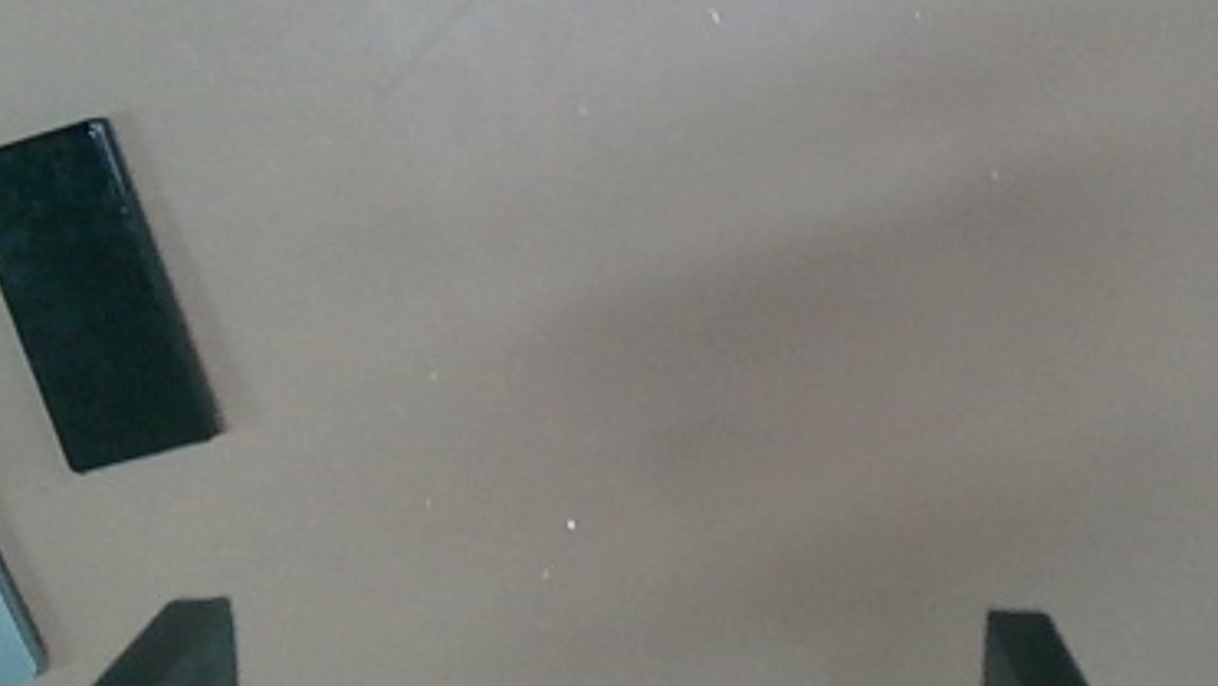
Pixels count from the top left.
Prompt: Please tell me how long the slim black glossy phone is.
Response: close to 156 mm

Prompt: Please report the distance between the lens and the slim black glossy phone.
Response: That's 576 mm.

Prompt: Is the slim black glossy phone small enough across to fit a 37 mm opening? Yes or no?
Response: No

